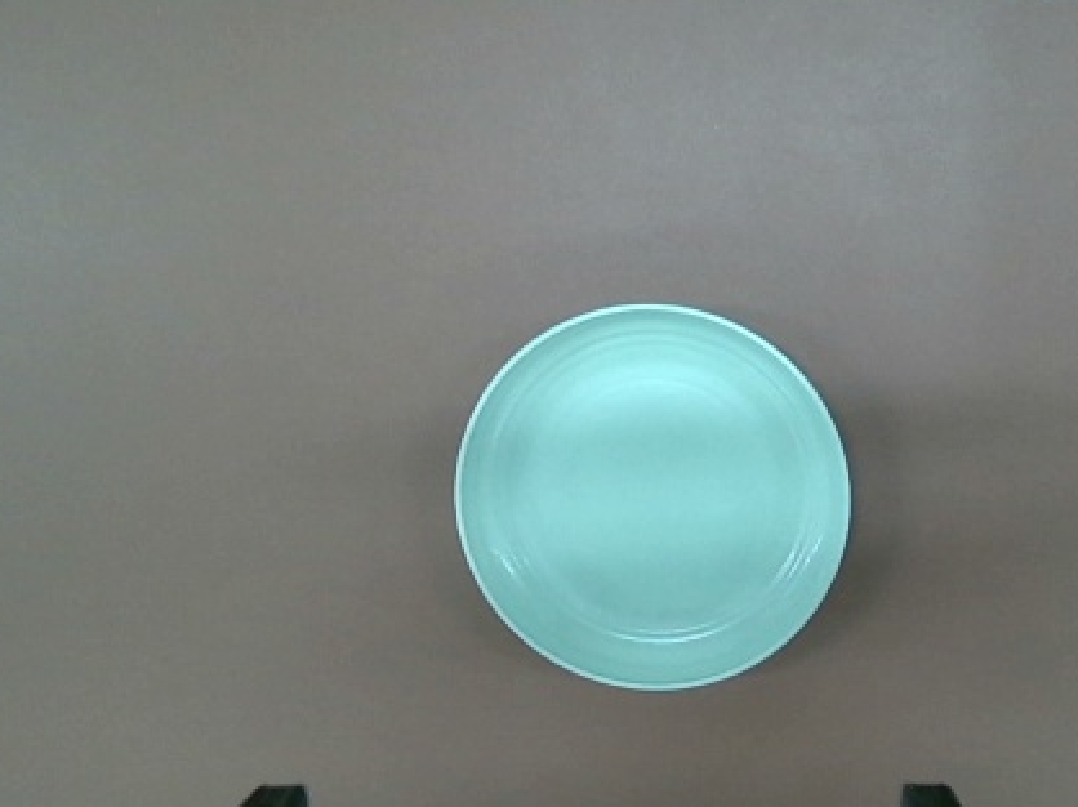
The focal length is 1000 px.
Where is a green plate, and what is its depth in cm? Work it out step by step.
Position in the image: (653, 493)
Endpoints: (475, 408), (828, 585)
Size in pixels = sqrt((828 - 475)^2 + (585 - 408)^2) = 395 px
True size ≈ 19.7 cm
Depth = focal length * true size / size in pixels = 1000 * 19.7 / 395 = 49.9 cm
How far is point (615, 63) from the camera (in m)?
0.488
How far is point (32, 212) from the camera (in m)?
0.523
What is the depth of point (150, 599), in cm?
55.5
